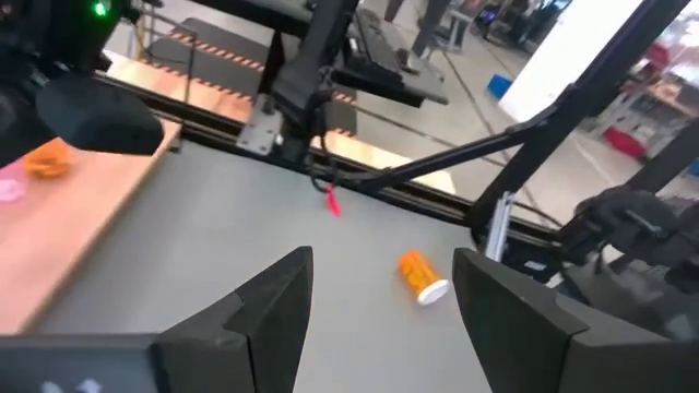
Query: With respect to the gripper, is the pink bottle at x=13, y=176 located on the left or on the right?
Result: Left.
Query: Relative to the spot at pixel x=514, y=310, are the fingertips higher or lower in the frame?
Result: Higher.
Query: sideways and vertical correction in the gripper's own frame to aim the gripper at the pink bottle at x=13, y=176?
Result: 34.2 cm left; 4.0 cm down.
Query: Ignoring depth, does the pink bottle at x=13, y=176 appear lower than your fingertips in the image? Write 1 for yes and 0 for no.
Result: 0.
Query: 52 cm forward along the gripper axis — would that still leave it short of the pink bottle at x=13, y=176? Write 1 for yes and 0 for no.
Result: 0
